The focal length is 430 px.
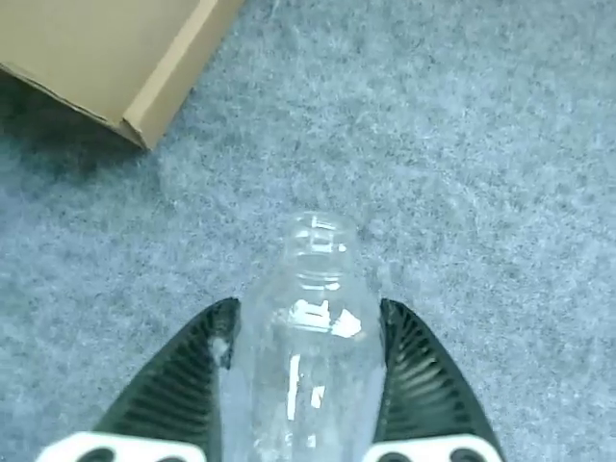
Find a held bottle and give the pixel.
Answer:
[308, 337]

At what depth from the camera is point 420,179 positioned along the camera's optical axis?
0.685ft

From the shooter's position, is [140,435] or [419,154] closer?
[140,435]

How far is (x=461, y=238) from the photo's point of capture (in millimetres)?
212

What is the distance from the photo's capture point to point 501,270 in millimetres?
215

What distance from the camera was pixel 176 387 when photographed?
89 mm

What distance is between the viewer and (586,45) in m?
0.232

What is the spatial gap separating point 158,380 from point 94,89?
0.461ft

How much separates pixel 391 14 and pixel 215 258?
5.62 inches

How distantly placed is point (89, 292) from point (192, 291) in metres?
0.040

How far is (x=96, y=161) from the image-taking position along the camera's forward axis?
181 millimetres

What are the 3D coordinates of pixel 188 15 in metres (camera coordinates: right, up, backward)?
(-0.057, 0.093, -0.188)

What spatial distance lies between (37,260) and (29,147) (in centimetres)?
4.6

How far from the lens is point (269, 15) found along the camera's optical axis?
0.649 feet

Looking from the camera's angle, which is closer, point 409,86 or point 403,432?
point 403,432

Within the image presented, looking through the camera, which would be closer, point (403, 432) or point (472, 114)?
point (403, 432)

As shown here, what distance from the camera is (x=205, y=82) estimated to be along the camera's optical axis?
191 millimetres

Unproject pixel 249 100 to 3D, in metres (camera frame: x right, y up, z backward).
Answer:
(-0.031, 0.059, -0.194)

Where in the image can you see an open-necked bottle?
(310, 371)
